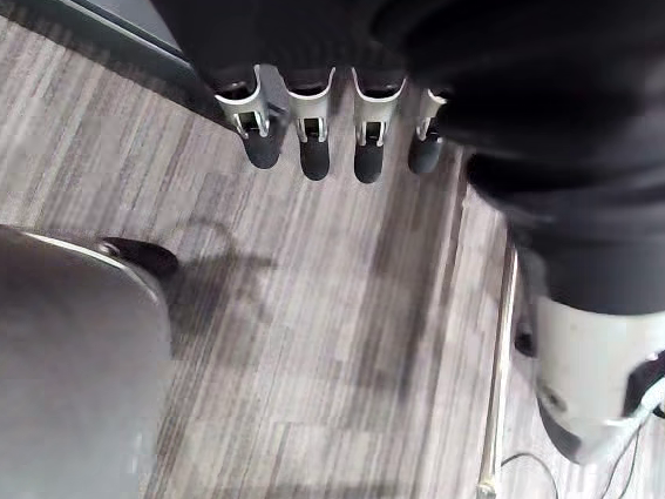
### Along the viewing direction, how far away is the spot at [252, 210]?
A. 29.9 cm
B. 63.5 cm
B

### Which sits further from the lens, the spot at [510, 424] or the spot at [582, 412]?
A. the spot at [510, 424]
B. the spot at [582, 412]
A

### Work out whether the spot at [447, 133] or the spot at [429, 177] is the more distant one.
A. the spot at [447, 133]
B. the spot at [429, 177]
B

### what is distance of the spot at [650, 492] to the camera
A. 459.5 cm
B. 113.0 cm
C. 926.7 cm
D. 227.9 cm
B

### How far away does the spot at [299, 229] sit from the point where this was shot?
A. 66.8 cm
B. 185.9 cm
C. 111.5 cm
A

